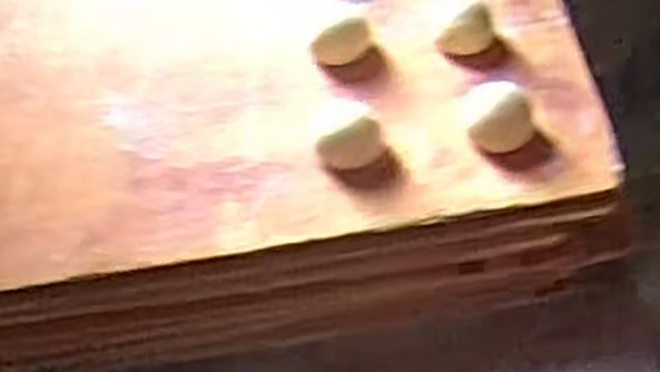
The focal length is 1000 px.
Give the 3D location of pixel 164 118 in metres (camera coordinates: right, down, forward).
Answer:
(-0.082, -0.034, 0.506)

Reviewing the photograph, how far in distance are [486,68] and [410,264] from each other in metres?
0.112

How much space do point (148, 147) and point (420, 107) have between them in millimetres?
133

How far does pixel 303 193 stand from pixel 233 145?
0.050 m

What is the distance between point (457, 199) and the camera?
0.447 m

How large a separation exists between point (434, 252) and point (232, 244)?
0.296 feet

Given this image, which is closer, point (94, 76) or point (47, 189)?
point (47, 189)

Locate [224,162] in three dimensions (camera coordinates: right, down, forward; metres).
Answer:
(-0.050, -0.011, 0.481)

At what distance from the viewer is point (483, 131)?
459 millimetres

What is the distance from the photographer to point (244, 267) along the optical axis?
449 millimetres

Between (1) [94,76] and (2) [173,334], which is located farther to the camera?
(1) [94,76]

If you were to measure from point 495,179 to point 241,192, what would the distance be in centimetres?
11.7

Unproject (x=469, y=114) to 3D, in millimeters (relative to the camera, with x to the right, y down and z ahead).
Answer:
(66, -34, 471)

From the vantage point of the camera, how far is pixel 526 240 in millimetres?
445

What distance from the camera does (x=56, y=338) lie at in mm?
469

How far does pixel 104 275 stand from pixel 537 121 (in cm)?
20.9

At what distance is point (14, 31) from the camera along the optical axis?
1.867 feet

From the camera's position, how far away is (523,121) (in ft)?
1.518

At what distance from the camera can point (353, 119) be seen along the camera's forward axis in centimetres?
46.9

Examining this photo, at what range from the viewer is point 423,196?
1.472 feet
